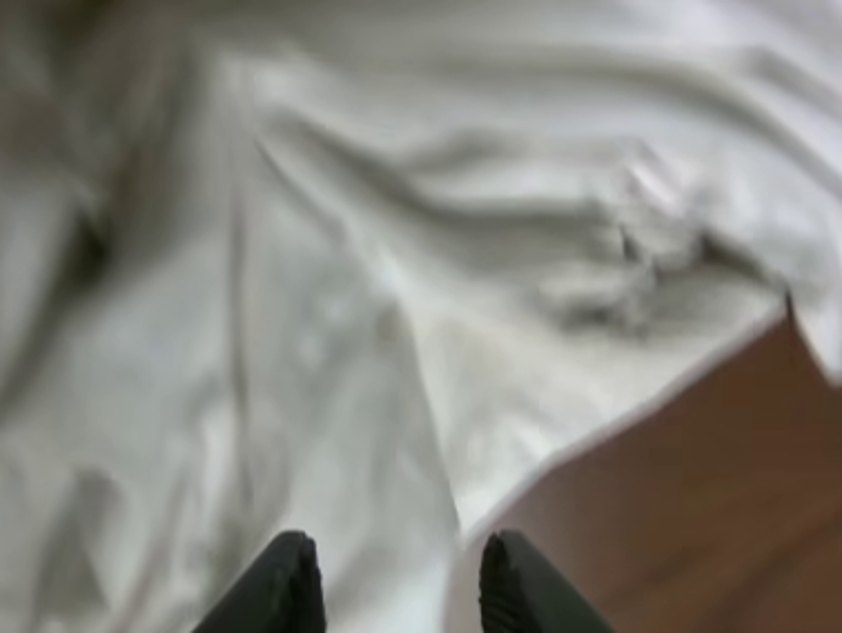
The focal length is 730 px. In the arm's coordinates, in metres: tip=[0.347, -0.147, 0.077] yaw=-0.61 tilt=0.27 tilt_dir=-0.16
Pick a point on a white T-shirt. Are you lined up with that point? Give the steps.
White T-shirt: pixel (355, 244)
Where the gripper would land: (315, 344)
Gap right in the image ≈ 0.009 m
Gap up in the image ≈ 0.024 m
Image right, in the arm's axes = (cos(yaw), sin(yaw)) = (cos(-0.61), sin(-0.61)) = (0.820, -0.573)
Image up, in the arm's axes = (-sin(yaw), cos(yaw)) = (0.573, 0.820)
Move = gap right × image right + gap up × image up = 0.009 × (0.820, -0.573) + 0.024 × (0.573, 0.820) = (0.021, 0.015) m
New position = tip + move = (0.347, -0.147) + (0.021, 0.015) = (0.368, -0.132) m
Distance to move = √(0.021² + 0.015²) = 0.026 m
Lined up (within 0.02 m)? 0.026 ≥ 0.02, so no
